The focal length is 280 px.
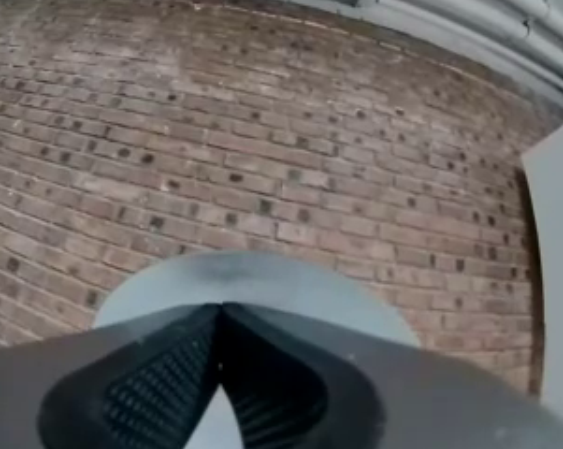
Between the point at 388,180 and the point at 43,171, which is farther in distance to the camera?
the point at 388,180

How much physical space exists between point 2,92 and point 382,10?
1817mm

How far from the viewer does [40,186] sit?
2.118 feet

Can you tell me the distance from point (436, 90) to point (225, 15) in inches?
38.85

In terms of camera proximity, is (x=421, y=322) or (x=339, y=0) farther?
(x=339, y=0)

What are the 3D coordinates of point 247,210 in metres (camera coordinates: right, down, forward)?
(-0.091, -0.037, 0.781)

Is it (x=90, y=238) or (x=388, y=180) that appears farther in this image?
(x=388, y=180)

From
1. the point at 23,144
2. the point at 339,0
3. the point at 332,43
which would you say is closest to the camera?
the point at 23,144

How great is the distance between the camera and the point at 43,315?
58.1 cm

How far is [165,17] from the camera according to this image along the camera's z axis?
2.985 feet

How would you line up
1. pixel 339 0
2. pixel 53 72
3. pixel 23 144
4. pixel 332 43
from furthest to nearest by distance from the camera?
pixel 339 0, pixel 332 43, pixel 53 72, pixel 23 144

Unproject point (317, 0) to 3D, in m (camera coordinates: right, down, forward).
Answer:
(0.223, -1.079, 1.137)

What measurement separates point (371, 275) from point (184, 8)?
4.157ft

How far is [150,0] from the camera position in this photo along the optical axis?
92.3cm

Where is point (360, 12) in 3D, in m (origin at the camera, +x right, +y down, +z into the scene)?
(0.444, -1.031, 1.175)

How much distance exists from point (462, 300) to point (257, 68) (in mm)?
1044

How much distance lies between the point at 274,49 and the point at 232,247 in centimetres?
78.0

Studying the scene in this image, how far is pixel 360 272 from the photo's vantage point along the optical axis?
2.661 feet

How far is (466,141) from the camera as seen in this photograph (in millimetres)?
1062

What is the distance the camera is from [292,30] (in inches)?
40.39

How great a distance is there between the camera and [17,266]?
584 millimetres

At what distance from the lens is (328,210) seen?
83.6 cm

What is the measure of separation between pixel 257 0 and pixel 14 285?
4.782ft
